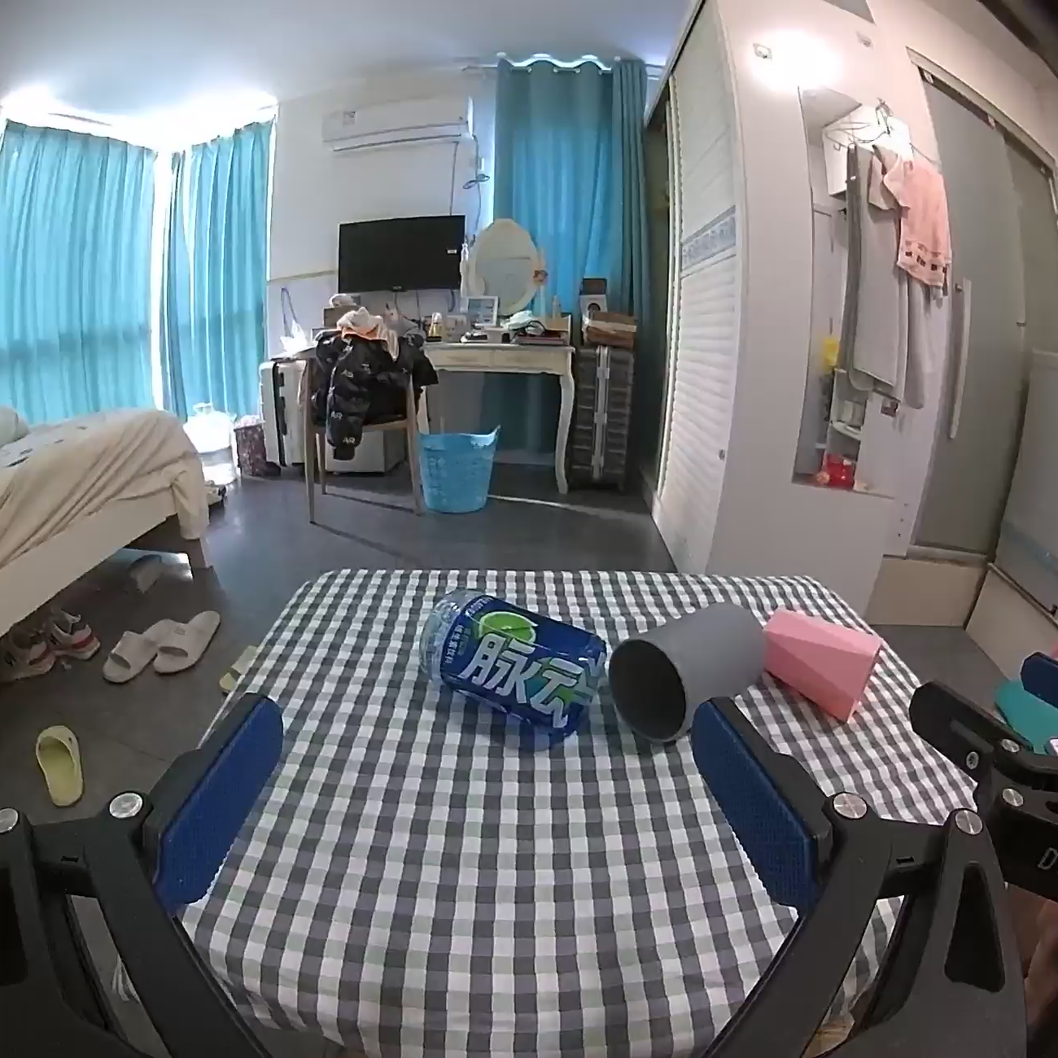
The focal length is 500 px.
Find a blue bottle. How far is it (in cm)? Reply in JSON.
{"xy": [517, 668], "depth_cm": 29.5}
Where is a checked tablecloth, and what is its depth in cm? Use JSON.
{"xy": [464, 896], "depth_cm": 20.4}
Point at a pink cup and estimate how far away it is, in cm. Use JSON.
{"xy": [822, 660], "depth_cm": 30.3}
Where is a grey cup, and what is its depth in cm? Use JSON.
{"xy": [684, 672], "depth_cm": 27.0}
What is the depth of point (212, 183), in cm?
241.1
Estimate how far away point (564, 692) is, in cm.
27.8
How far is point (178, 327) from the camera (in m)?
2.889
